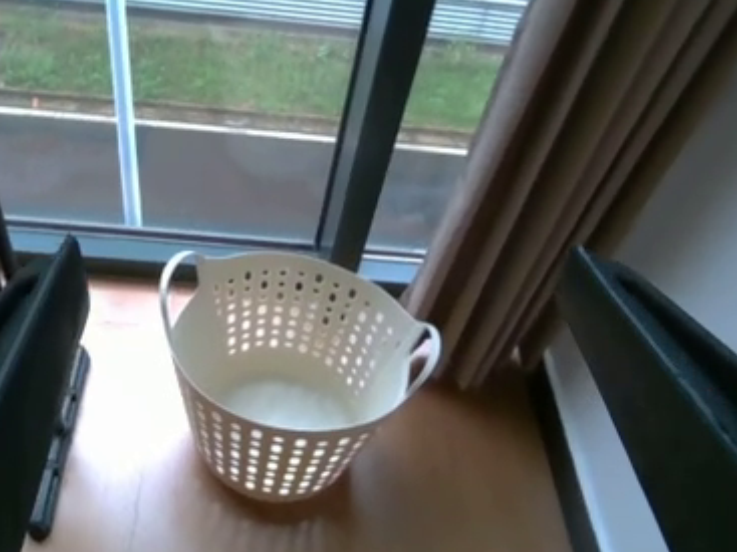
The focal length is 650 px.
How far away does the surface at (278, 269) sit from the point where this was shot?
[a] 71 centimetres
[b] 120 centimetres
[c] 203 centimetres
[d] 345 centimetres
[b] 120 centimetres
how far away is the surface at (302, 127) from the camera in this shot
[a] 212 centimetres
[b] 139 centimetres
[b] 139 centimetres
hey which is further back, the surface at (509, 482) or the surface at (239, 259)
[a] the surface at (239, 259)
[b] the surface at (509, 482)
[b] the surface at (509, 482)
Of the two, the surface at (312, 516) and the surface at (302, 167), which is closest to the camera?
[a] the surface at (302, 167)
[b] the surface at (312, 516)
[b] the surface at (312, 516)
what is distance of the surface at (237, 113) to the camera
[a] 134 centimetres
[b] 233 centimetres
[a] 134 centimetres
